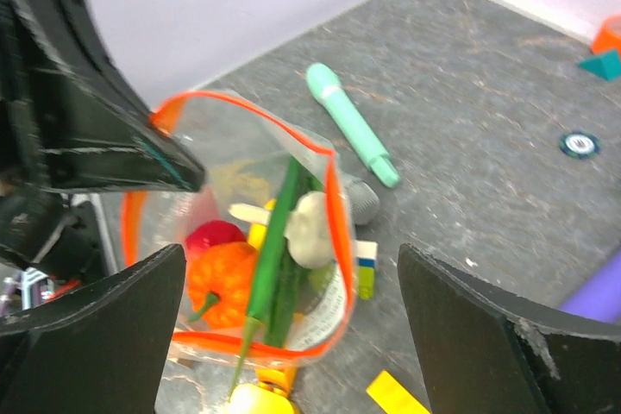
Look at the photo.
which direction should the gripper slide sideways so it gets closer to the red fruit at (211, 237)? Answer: Left
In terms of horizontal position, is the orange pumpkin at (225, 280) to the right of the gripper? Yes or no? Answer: No
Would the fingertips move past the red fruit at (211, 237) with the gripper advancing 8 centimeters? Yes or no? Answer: No
